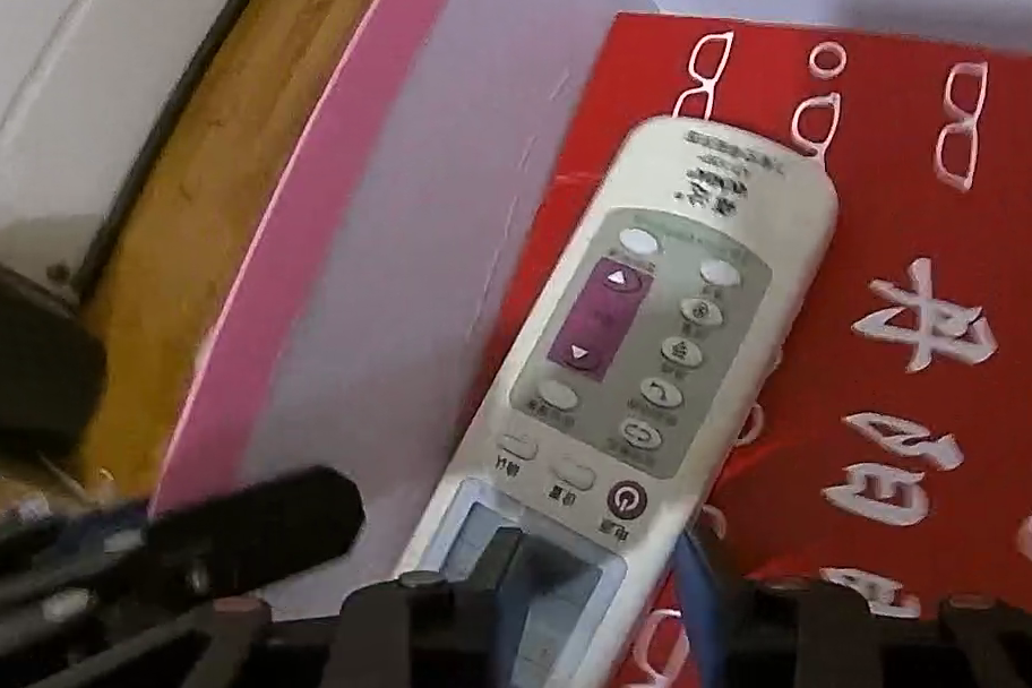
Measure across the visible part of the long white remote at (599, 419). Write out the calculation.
Real size ≈ 5.2 cm
Edge pixels: (500, 368), (713, 478)
Apparent size = √((713 - 500)² + (478 - 368)²) = 240 px
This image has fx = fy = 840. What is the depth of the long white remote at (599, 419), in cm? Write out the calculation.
Depth = focal length · real size / apparent size = 840 · 5.2 / 240 = 18.2 cm
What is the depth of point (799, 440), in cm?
17.5
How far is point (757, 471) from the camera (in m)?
0.176
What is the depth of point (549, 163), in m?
0.213
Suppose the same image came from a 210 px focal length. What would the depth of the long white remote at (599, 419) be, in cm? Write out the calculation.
Depth = focal length · real size / apparent size = 210 · 5.2 / 240 = 4.5 cm
